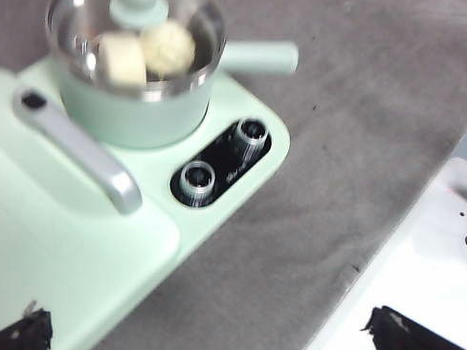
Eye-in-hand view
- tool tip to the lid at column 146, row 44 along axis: 0.327 m
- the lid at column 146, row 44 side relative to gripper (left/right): left
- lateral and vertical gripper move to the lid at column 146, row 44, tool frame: left: 0.062 m, up: 0.080 m
